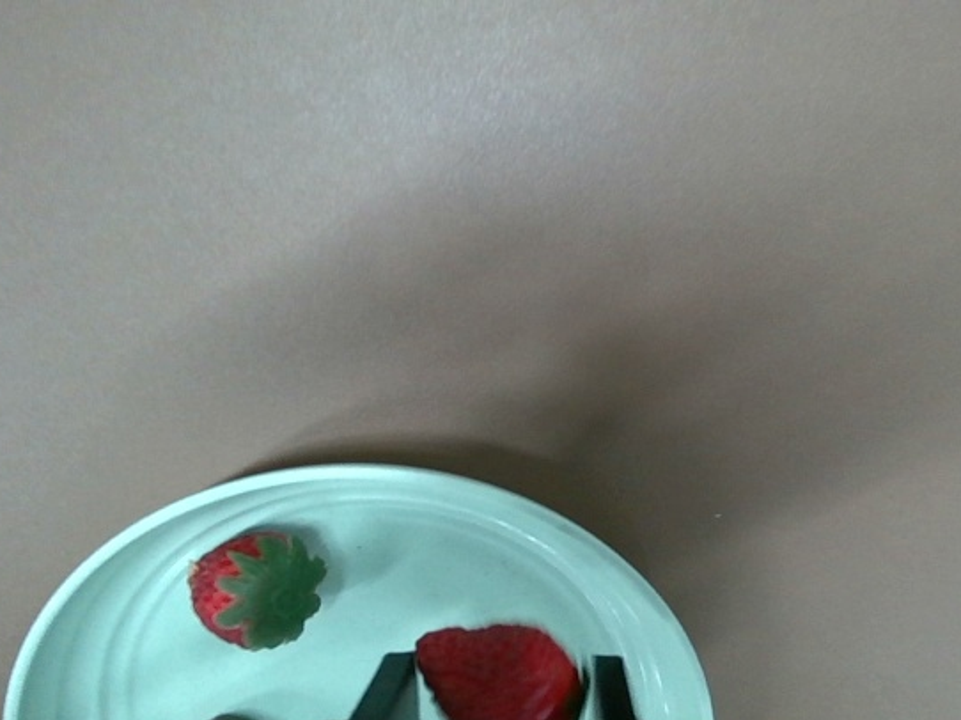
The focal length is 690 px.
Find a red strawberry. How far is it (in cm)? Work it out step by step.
Location: (497, 694)
Opposite edges: (447, 718), (567, 653)
Apparent size = sqrt((567 - 447)**2 + (718 - 653)**2) = 136 px
Real size ~ 2.8 cm
Depth = focal length * real size / apparent size = 690 * 2.8 / 136 = 14.2 cm
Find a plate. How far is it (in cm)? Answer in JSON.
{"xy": [117, 674], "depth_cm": 19.8}
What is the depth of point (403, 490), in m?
0.178
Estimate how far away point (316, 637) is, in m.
0.202
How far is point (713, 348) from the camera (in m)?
0.187
